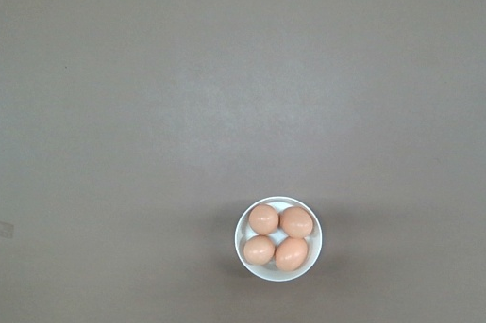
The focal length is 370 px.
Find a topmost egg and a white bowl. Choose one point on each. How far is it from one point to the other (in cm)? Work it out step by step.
Topmost egg: pixel (262, 217), depth ~ 49.4 cm
White bowl: pixel (268, 272), depth ~ 52.1 cm
Gap across the image ~ 8.1 cm
Depth gap = 52.1 - 49.4 = 2.7 cm
Total distance = sqrt(gap across the image**2 + depth gap**2) = sqrt(8.1**2 + 2.7**2) = 8.5 cm
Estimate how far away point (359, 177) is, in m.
0.536
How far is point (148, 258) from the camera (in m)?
0.554
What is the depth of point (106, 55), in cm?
51.5
